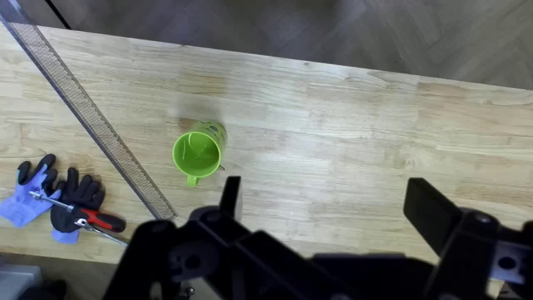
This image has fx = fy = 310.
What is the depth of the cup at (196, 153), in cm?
58.4
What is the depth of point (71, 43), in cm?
56.7
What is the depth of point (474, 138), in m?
0.62
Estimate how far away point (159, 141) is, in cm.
62.6
